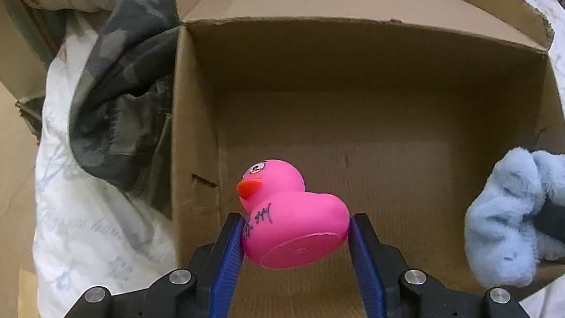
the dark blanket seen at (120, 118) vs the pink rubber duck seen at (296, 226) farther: the dark blanket
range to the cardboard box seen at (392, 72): 22.8 cm
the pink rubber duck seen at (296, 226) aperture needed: 3.7 cm
